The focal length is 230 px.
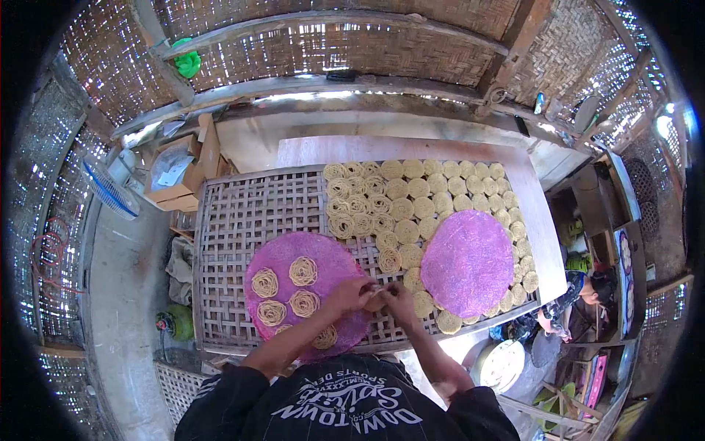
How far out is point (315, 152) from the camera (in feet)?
2.598

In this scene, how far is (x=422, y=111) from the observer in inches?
34.78

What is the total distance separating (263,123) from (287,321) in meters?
0.763

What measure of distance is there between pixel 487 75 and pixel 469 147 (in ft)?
1.182

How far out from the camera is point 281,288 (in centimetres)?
56.3

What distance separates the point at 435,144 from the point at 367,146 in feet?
0.930

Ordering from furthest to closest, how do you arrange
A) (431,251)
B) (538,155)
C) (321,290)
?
(538,155) > (431,251) > (321,290)

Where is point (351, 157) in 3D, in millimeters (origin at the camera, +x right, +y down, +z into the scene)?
(-7, -214, 792)

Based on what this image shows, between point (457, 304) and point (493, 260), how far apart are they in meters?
0.198

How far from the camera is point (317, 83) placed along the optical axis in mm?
721

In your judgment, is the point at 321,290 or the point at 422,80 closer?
the point at 321,290

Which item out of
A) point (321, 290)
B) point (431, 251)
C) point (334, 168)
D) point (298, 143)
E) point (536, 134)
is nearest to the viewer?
point (321, 290)

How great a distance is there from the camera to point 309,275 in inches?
23.02

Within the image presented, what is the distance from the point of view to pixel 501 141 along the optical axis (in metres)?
0.913

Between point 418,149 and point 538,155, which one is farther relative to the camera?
point 538,155

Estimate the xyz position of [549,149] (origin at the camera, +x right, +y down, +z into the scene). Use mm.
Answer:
(1232, -426, 968)

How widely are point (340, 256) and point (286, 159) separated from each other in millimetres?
407

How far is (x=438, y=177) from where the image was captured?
2.422 ft

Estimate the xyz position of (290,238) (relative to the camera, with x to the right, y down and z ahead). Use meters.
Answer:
(-0.181, 0.060, 0.623)

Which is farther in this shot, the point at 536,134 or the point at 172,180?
the point at 536,134

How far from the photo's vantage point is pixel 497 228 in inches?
26.59

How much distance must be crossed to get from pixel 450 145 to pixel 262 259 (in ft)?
2.696

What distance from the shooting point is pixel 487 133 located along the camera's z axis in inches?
35.84
